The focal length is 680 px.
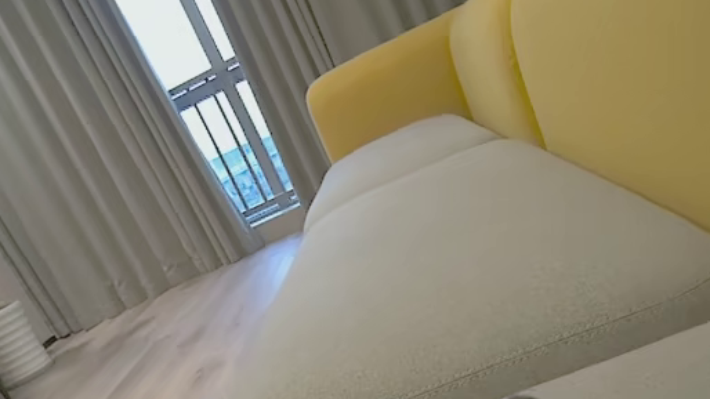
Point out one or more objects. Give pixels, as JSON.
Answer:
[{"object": "window", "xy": [195, 79]}]

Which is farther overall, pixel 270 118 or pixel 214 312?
pixel 270 118

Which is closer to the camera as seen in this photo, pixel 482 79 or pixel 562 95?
pixel 562 95

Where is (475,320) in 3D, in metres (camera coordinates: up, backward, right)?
(-0.113, -0.637, 0.114)

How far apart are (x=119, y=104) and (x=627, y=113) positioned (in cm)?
330.5

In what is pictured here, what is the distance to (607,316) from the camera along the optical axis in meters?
0.585

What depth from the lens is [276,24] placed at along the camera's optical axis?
3696 mm

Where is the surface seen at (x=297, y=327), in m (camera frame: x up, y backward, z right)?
(-0.157, -0.834, -0.071)

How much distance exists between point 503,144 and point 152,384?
1.438 m

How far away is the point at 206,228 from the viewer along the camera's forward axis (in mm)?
3852

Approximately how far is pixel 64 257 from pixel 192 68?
1.281 metres

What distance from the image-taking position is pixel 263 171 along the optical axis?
395.7cm

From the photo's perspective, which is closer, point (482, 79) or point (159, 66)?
point (482, 79)

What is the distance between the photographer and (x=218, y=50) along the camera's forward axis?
12.713 feet

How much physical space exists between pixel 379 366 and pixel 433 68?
7.384 feet

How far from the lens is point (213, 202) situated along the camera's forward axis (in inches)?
150.83

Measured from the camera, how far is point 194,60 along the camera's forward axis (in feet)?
12.810

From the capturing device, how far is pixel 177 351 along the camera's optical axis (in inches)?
98.42
